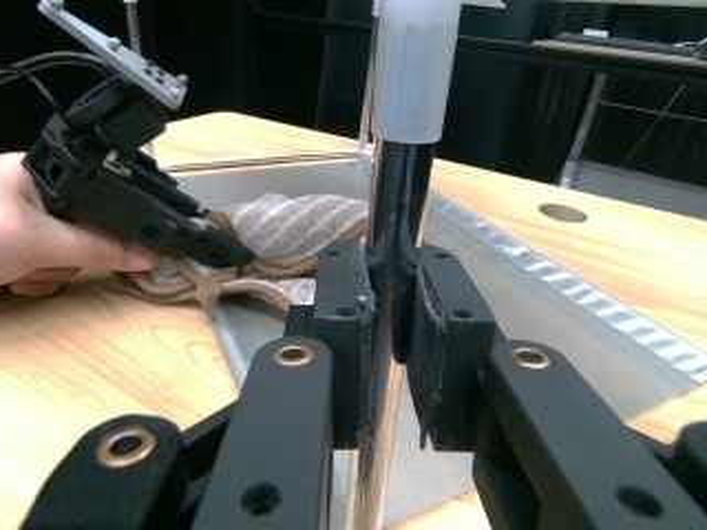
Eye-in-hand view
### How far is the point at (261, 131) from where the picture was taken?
699 mm or so.

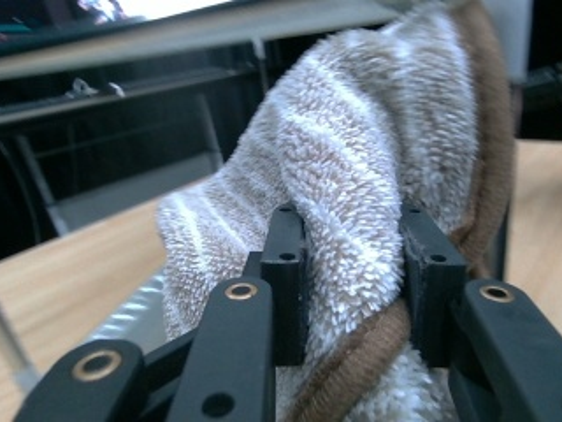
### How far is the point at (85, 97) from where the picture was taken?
1332 mm or so.

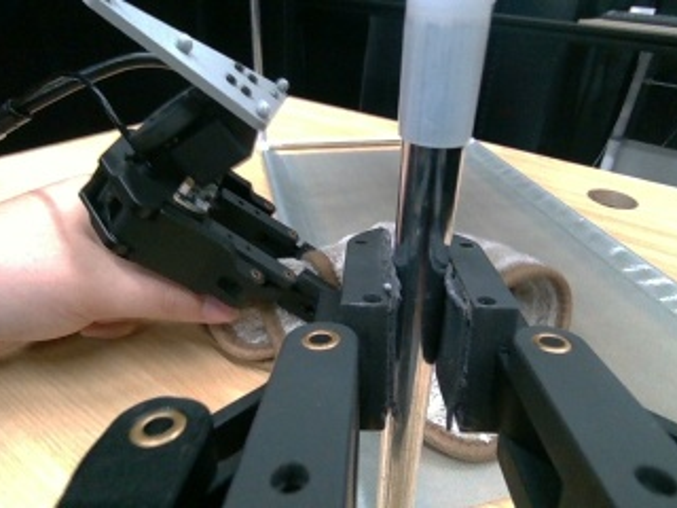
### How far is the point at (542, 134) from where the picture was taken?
1575 mm or so.

